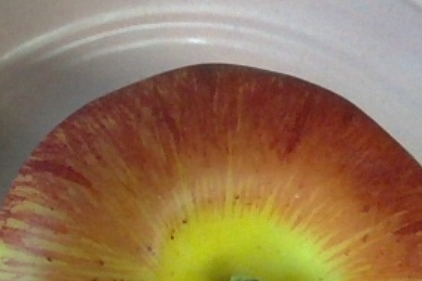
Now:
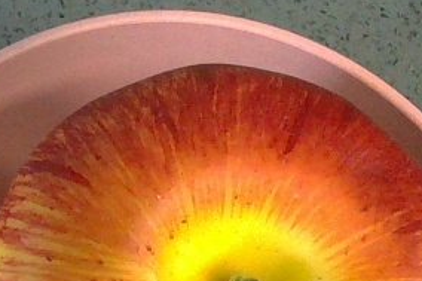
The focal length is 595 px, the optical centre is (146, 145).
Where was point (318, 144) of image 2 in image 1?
moved
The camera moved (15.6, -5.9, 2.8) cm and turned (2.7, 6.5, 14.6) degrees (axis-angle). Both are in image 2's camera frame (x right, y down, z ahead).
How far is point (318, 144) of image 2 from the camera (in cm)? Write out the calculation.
Same point in image 1: it moved, so can't triangulate
Estimated depth ≈ 7.7 cm
